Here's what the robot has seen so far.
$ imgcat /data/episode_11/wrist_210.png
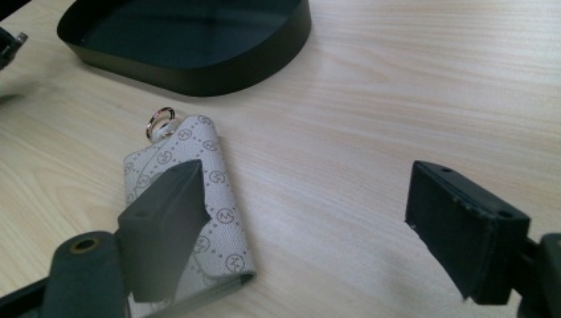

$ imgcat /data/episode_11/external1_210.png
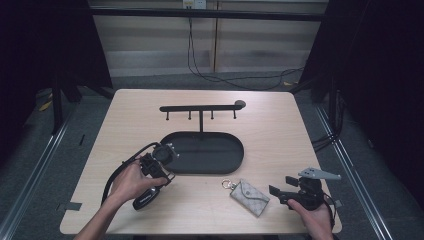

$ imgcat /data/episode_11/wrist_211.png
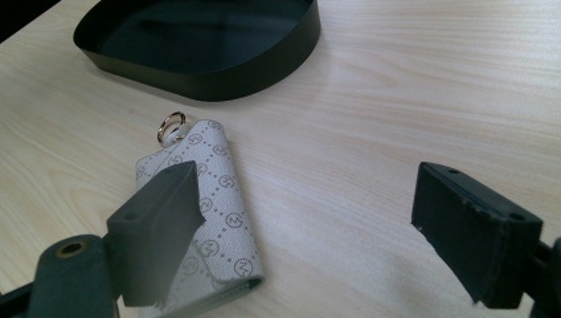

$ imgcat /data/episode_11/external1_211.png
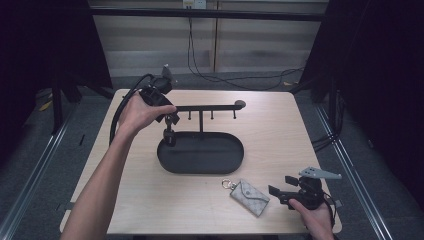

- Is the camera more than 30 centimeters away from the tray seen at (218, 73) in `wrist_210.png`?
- no
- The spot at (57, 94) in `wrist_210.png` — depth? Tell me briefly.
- Roughly 28.8 centimeters.
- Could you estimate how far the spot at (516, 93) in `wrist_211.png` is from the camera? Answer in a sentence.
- The spot at (516, 93) in `wrist_211.png` sits about 16.6 centimeters away.
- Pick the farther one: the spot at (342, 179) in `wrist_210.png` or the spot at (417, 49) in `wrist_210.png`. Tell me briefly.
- the spot at (417, 49) in `wrist_210.png`
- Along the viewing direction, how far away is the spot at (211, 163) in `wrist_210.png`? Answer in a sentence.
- The depth is 16.3 centimeters.
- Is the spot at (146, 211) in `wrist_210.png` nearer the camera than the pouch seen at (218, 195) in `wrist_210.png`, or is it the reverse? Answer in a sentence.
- It looks like the spot at (146, 211) in `wrist_210.png` is nearer.
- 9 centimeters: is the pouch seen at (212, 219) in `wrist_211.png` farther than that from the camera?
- yes
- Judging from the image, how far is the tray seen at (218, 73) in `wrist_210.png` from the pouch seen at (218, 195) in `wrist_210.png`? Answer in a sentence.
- That's roughly 10.1 centimeters.
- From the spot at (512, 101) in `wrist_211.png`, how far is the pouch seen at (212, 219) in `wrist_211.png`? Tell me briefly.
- ~18.0 centimeters
